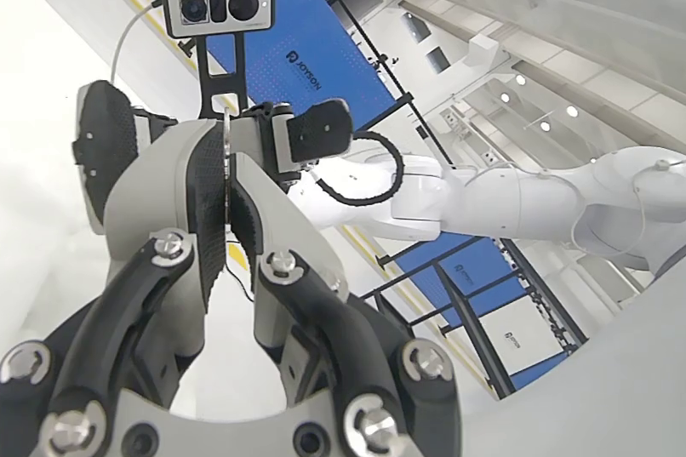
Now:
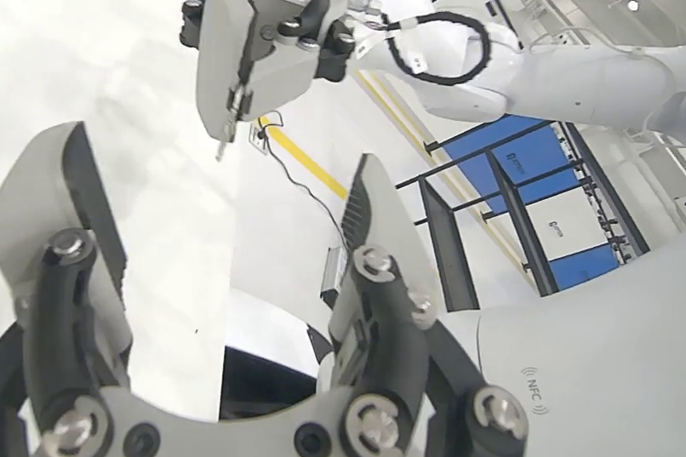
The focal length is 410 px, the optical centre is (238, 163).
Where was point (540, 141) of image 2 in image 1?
[482, 252]
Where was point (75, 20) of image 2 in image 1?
[59, 150]
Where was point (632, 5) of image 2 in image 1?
[545, 126]
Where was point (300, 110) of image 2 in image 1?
hidden
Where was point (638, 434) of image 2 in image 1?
out of view
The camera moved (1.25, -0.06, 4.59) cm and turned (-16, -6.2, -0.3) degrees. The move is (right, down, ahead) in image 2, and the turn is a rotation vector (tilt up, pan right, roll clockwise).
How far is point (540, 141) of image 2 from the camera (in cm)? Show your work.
Match in image 1: (482, 252)
Lens distortion: too large to triangulate
Depth: about 313.8 cm
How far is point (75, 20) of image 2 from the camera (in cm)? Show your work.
Match in image 1: (59, 150)
Lens distortion: small
With the camera's turn undone = (59, 150) rotated by (16, 6.2, 0.3) degrees = (103, 33)
Disparity in x = 103 - 75 = 28 px
Pixels from centre = 103 - 238 = -135 px
Depth = (focal length * move right - pixels from centre * move ahead) / disparity = (410 * 1.25 - (-135) * 4.59) / 28 = (512.5 - (-619.65)) / 28 = 1132.15 / 28 = 40.4 cm
